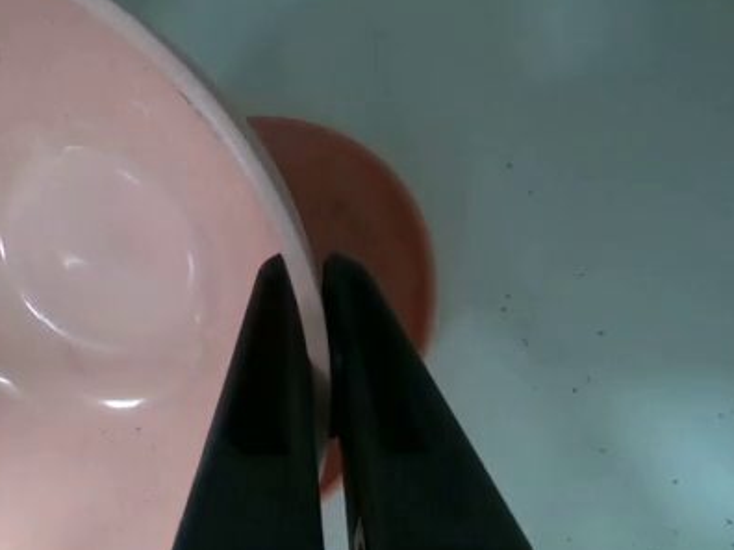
Taking depth into account, the point at [558, 467] and the point at [493, 352] are 4 cm apart.
The picture puts the point at [493, 352] at a depth of 21 cm.
When the point at [104, 395] and the point at [558, 467] are compared by camera distance, the farther is the point at [558, 467].
The estimated depth of the point at [658, 515] from the camera is 21 cm.
The point at [657, 508] is at a depth of 21 cm.
